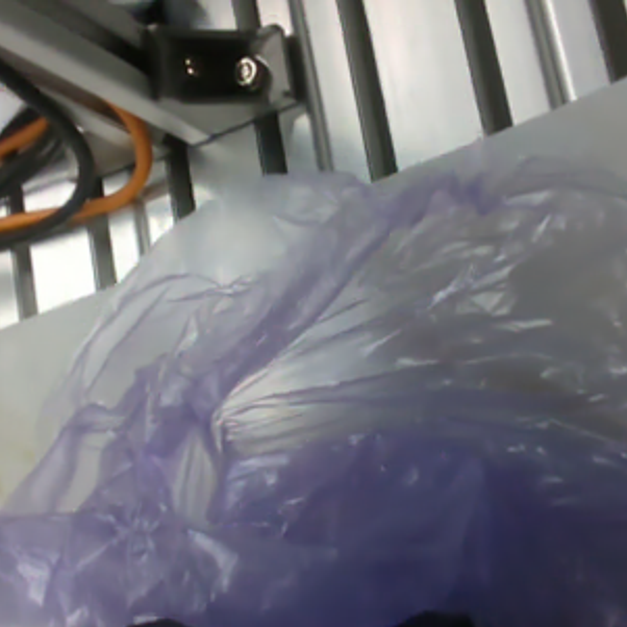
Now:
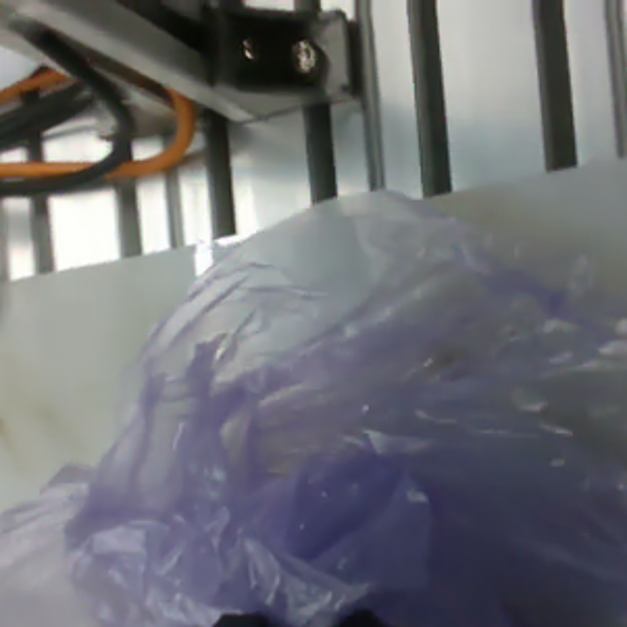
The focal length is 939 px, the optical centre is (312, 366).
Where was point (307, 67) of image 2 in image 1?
[249, 79]
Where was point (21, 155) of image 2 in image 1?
[4, 210]
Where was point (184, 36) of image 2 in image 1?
[127, 57]
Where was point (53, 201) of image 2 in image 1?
[33, 251]
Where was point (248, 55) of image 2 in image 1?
[191, 72]
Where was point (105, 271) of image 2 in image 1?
[82, 306]
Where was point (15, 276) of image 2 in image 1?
[1, 326]
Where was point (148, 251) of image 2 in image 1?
[122, 282]
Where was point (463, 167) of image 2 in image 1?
[407, 150]
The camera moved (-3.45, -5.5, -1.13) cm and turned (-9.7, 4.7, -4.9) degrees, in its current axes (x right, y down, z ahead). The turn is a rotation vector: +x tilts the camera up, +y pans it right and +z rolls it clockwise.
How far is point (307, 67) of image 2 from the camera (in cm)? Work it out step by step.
In image 1: (249, 79)
Lens distortion: small
With the camera's turn undone = (249, 79) rotated by (9.7, -4.7, 4.9) degrees = (198, -118)
Disparity in y = -118 - 67 = -185 px
Pixels from centre = -118 - 366 = -484 px
Depth = (focal length * move down - pixels from centre * move ahead) / disparity = (939 * (-5.5) - (-484) * (-1.13)) / (-185) = (-5164.5 - 546.92) / (-185) = -5711.42 / (-185) = 30.9 cm
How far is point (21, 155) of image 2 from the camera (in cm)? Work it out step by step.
In image 1: (4, 210)
Lens distortion: small
With the camera's turn undone = (4, 210) rotated by (9.7, -4.7, 4.9) degrees = (-78, 1)
Disparity in y = 1 - 155 = -154 px
Pixels from centre = 1 - 366 = -365 px
Depth = (focal length * move down - pixels from centre * move ahead) / disparity = (939 * (-5.5) - (-365) * (-1.13)) / (-154) = (-5164.5 - 412.45) / (-154) = -5576.95 / (-154) = 36.2 cm
